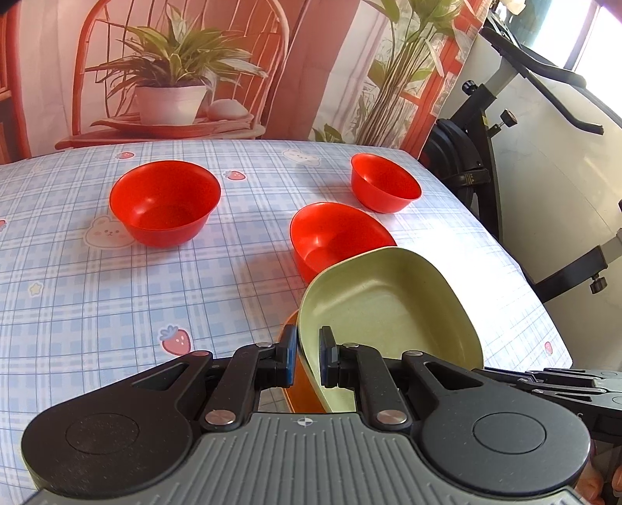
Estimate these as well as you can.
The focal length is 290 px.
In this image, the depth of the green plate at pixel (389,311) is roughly twenty-two centimetres.
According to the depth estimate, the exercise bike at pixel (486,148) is seventy-one centimetres from the camera.
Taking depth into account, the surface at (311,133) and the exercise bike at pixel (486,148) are fifty-four centimetres apart.
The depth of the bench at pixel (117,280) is twenty-four centimetres.
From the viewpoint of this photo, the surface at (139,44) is thirty-four centimetres away.
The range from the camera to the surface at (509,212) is ninety-one centimetres.
